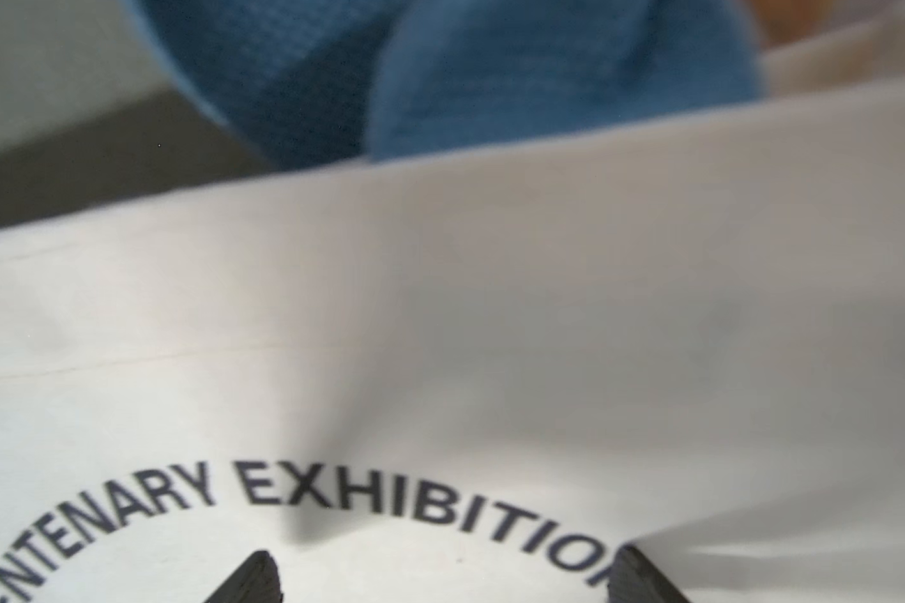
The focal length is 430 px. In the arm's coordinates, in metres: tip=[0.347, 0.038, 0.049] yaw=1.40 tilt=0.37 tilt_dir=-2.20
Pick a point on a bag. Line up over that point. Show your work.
Bag: at (513, 370)
Going straight down, the gripper lands at: (449, 571)
Gap right in the image ≈ 0.010 m
Gap up in the image ≈ 0.045 m
Image right, in the arm's axes = (cos(yaw), sin(yaw)) = (cos(1.40), sin(1.40)) = (0.170, 0.985)
Image up, in the arm's axes = (-sin(yaw), cos(yaw)) = (-0.985, 0.170)
Move = gap right × image right + gap up × image up = 0.010 × (0.170, 0.985) + 0.045 × (-0.985, 0.170) = (-0.043, 0.018) m
Goal = tip + move = (0.347, 0.038) + (-0.043, 0.018) = (0.304, 0.056) m
Length of the move = √((-0.043)² + 0.018²) = 0.047 m
Lined up already (within 0.02 m)? 0.047 ≥ 0.02, so no
